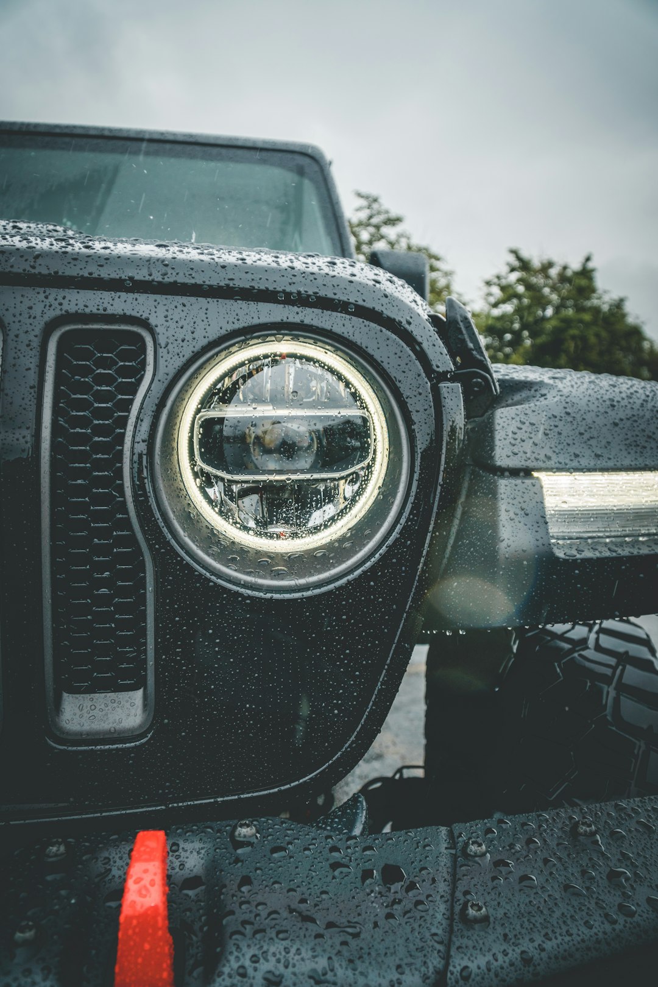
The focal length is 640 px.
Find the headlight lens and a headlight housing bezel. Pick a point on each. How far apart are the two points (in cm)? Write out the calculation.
Headlight lens: pixel (286, 460), depth ≈ 52.8 cm
Headlight housing bezel: pixel (270, 555), depth ≈ 54.6 cm
Gap in the image plane ≈ 8.1 cm
Depth gap = 54.6 - 52.8 = 1.8 cm
Straight-line distance = √(gap in the image plane² + depth gap²) = √(8.1² + 1.8²) = 8.3 cm
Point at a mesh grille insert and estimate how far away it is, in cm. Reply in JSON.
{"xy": [95, 516], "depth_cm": 52.3}
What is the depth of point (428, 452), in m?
0.556
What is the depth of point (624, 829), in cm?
51.6
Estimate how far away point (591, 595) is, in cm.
63.2
